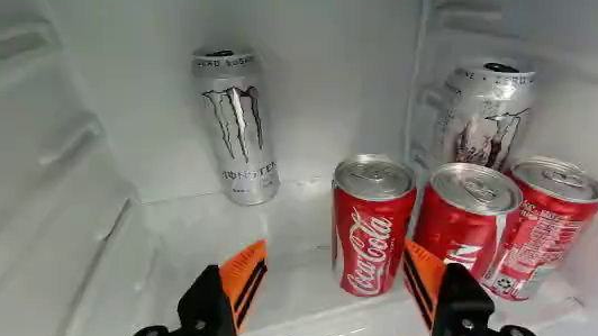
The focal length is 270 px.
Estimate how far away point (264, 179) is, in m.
0.304
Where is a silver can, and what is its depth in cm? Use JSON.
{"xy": [227, 75], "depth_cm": 23.0}
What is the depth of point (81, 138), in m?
0.251
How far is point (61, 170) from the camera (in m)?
0.221
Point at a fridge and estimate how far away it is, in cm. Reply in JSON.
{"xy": [98, 211], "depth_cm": 26.1}
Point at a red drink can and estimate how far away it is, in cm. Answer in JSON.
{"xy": [374, 188], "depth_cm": 17.3}
